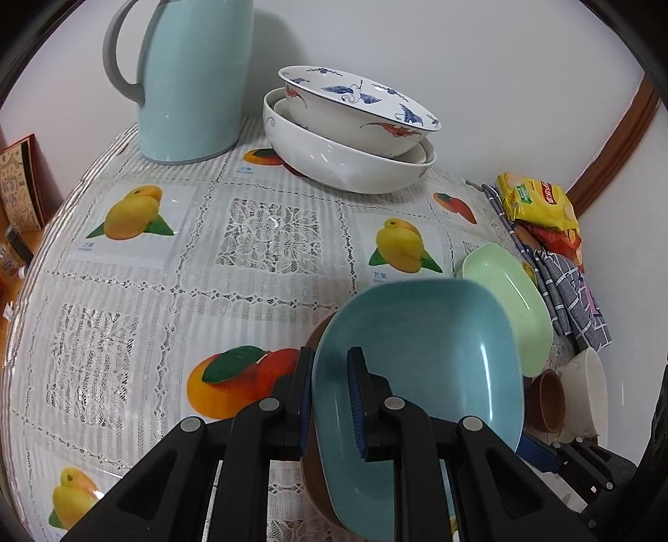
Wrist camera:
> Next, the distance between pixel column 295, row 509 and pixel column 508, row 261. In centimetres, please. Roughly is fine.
33 centimetres
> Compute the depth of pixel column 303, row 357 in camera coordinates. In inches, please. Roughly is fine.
4 inches
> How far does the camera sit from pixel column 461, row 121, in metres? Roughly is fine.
0.32 metres
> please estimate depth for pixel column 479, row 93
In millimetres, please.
272 millimetres
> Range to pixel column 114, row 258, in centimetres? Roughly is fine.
14 centimetres
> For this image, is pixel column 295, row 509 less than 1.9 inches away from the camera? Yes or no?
no
